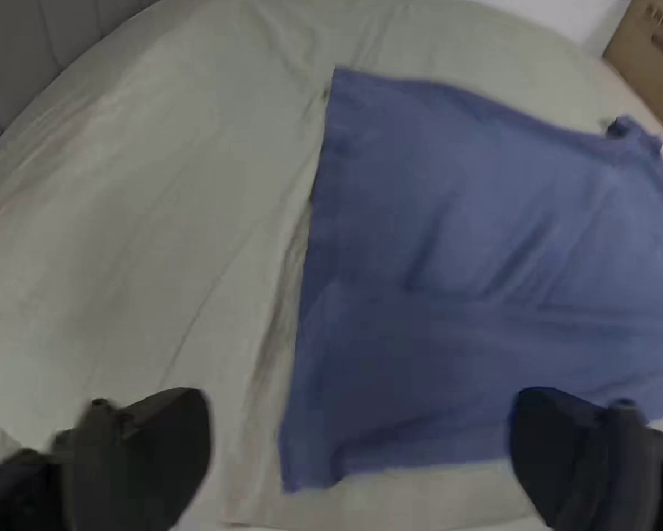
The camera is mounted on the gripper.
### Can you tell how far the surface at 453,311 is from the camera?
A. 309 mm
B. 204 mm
B. 204 mm

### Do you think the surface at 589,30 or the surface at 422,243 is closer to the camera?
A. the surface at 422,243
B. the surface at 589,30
A. the surface at 422,243

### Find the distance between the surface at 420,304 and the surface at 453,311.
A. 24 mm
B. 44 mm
A. 24 mm

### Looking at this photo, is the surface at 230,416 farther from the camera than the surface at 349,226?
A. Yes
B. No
B. No

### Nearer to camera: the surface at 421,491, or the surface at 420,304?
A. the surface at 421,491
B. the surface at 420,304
A. the surface at 421,491

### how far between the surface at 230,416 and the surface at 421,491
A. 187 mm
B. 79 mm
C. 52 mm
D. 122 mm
D. 122 mm

